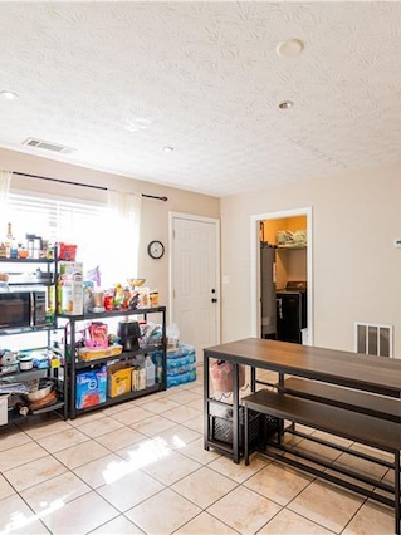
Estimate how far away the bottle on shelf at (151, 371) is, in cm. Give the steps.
Endpoints: (149, 355), (150, 386)
Actual span ≈ 33.7 cm
Span in the image = √((150 - 149)² + (386 - 355)²) = 31 px
Focal length ≈ 350 px
Distance from the camera = focal length · actual span / span in the image = 350 · 33.7 / 31 = 380.5 cm
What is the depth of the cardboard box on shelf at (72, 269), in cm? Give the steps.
Endpoints: (58, 268), (83, 267)
Actual span ≈ 23.1 cm
Span in the image = √((83 - 58)² + (268 - 267)²) = 25 px
Distance from the camera = focal length · actual span / span in the image = 350 · 23.1 / 25 = 323.4 cm
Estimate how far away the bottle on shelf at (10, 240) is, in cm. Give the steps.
Endpoints: (7, 222), (15, 258)
Actual span ≈ 31.5 cm
Span in the image = √((15 - 7)² + (258 - 222)²) = 37 px
Distance from the camera = focal length · actual span / span in the image = 350 · 31.5 / 37 = 298.0 cm
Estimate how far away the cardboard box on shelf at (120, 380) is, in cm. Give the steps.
Endpoints: (121, 361), (118, 396)
Actual span ≈ 35.3 cm
Span in the image = √((121 - 118)² + (396 - 361)²) = 35 px
Distance from the camera = focal length · actual span / span in the image = 350 · 35.3 / 35 = 353.0 cm
